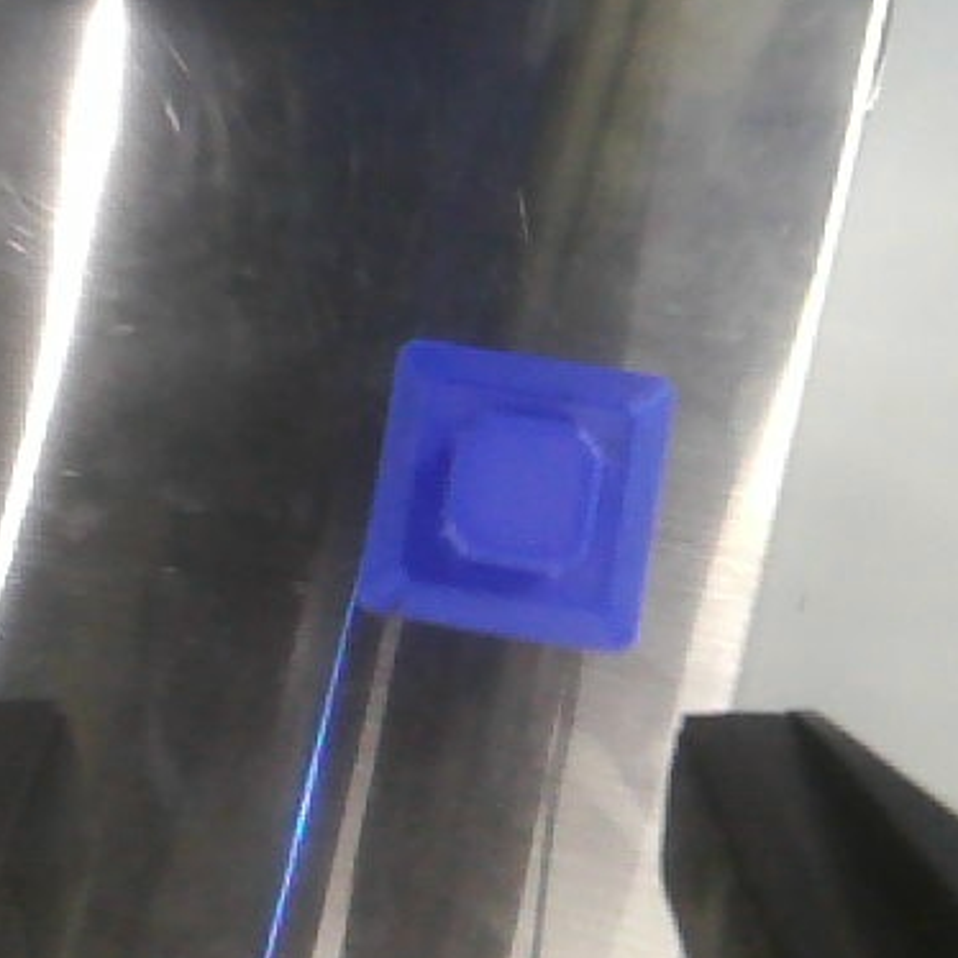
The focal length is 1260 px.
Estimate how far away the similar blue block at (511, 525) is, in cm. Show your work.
Physical size: about 4.6 cm
Edge pixels: (493, 634), (539, 359)
Size in pixels = sqrt((539 - 493)^2 + (634 - 359)^2) = 279 px
Depth = focal length * physical size / size in pixels = 1260 * 4.6 / 279 = 20.8 cm
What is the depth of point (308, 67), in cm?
28.1
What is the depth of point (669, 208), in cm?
27.5
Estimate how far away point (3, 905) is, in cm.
8.9
